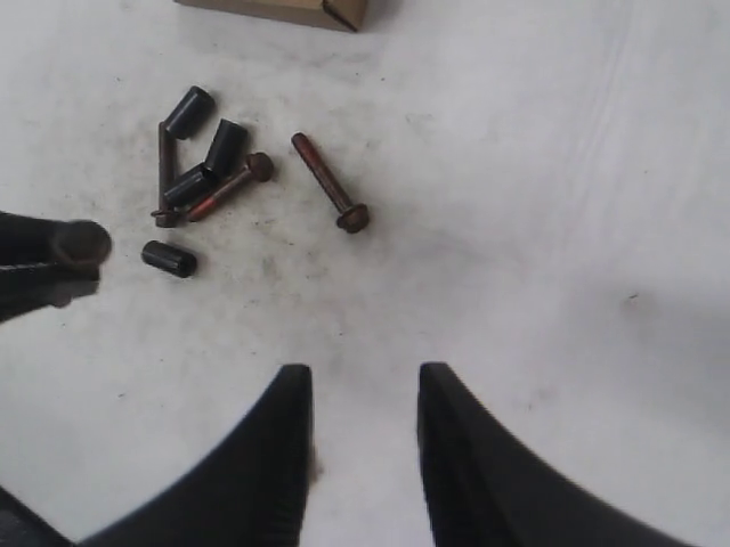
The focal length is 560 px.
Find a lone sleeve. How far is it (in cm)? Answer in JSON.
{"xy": [169, 258], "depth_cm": 37.7}
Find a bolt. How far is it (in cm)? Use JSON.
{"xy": [332, 184], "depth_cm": 33.6}
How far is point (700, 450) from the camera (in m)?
0.262
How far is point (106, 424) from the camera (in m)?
0.416
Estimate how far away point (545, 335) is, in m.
0.292
